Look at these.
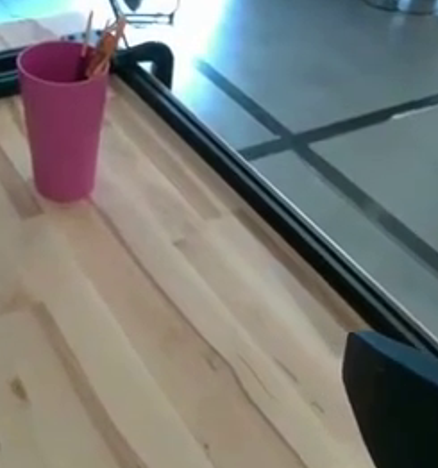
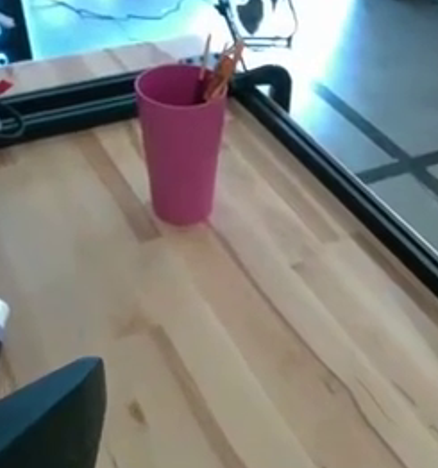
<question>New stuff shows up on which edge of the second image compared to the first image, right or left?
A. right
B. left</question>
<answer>B.</answer>
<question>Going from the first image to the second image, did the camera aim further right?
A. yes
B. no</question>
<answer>B.</answer>
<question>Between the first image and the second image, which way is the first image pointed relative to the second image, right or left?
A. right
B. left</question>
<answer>A.</answer>
